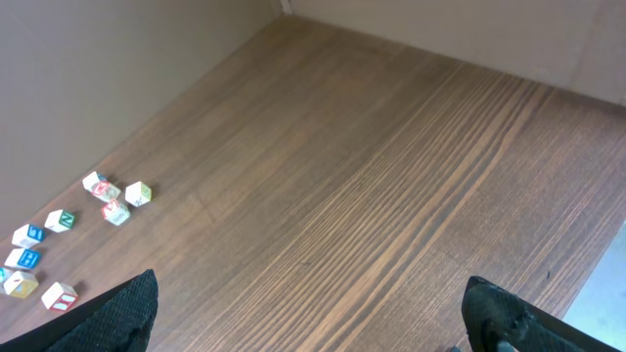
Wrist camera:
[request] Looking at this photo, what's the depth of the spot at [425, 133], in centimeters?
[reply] 48.8 centimeters.
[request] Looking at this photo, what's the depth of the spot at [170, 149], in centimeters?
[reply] 65.0 centimeters.
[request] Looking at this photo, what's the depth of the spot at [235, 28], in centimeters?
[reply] 76.6 centimeters.
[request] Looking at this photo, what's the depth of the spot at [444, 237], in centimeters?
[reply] 39.3 centimeters.
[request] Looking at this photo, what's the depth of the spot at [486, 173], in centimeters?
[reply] 42.3 centimeters.
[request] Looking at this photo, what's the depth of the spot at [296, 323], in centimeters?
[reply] 38.6 centimeters.
